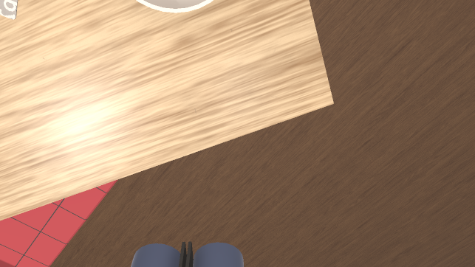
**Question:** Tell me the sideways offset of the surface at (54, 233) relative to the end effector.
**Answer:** Left by 0.208 m

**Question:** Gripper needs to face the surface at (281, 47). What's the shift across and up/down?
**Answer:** Right by 0.064 m / up by 0.002 m

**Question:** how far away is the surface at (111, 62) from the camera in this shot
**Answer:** 0.316 m

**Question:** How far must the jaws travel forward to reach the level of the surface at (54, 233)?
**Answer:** 0.255 m

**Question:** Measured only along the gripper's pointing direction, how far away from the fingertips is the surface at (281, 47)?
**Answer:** 0.256 m

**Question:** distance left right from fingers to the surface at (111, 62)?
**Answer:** Left by 0.097 m

